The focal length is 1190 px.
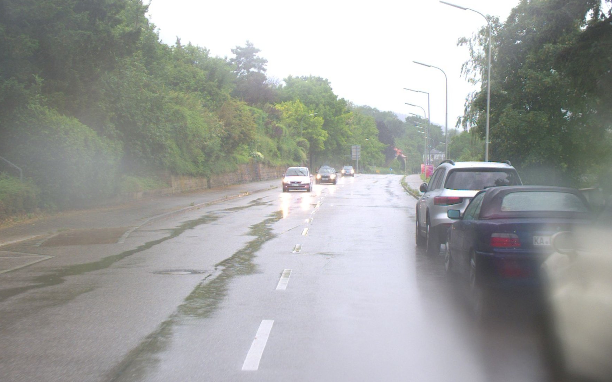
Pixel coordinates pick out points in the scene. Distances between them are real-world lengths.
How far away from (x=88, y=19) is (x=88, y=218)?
269 inches

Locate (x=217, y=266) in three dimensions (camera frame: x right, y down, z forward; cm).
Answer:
(-136, 116, 1842)

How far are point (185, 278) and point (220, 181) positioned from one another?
2207 inches

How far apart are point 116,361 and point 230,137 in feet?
203

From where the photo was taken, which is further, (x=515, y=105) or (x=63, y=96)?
(x=515, y=105)

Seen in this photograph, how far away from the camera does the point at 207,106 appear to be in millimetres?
65156

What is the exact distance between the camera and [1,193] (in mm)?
31288

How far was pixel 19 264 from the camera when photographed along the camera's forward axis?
764 inches

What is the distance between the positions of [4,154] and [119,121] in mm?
6850

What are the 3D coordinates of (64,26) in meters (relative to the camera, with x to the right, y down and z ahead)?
(-7.36, -4.98, 36.51)

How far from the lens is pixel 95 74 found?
39.1 m

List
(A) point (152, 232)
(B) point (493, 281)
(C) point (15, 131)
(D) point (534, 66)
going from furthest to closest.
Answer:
(D) point (534, 66) → (C) point (15, 131) → (A) point (152, 232) → (B) point (493, 281)

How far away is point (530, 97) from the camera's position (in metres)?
69.6

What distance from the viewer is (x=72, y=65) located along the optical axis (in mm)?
37757

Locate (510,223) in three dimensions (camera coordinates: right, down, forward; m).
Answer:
(2.31, 0.37, 13.53)

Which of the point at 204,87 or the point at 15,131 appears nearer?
the point at 15,131

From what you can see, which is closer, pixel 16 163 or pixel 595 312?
pixel 595 312

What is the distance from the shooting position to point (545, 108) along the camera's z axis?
6937 centimetres

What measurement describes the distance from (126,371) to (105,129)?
31.7 metres

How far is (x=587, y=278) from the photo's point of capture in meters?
8.13

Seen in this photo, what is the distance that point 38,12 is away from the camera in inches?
1386

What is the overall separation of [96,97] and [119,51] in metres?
1.87

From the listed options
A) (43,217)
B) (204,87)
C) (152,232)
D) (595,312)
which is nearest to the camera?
(595,312)
